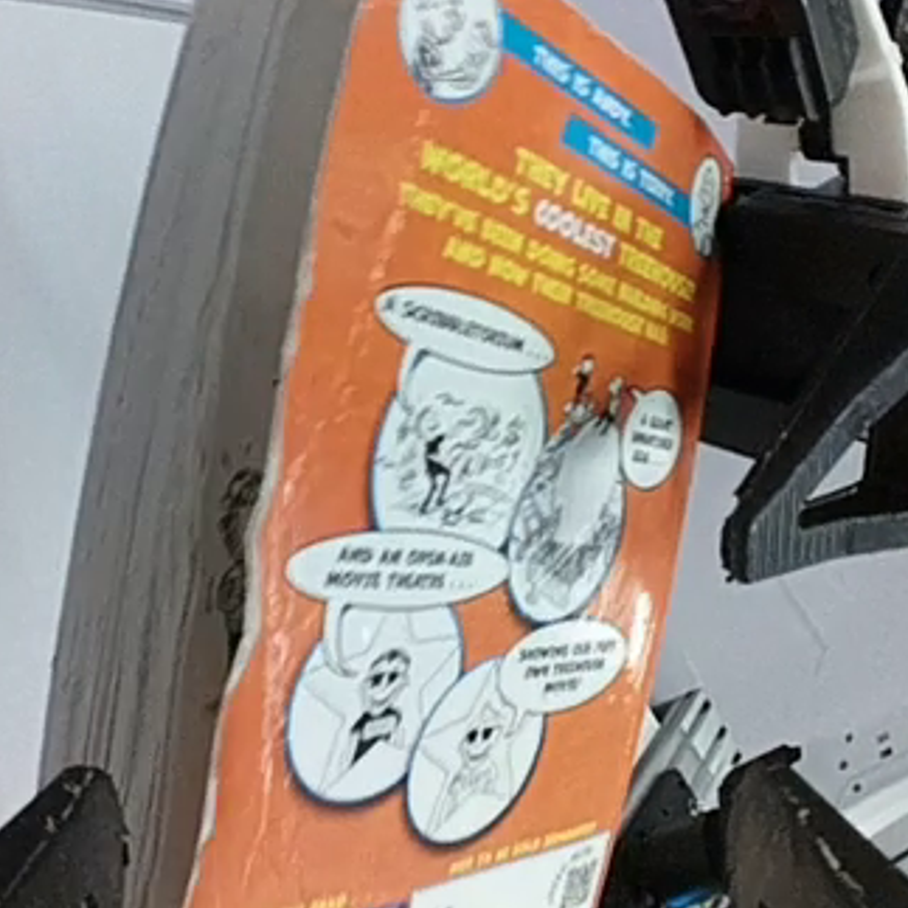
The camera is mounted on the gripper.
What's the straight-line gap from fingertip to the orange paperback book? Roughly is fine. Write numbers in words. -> Sixty-four millimetres
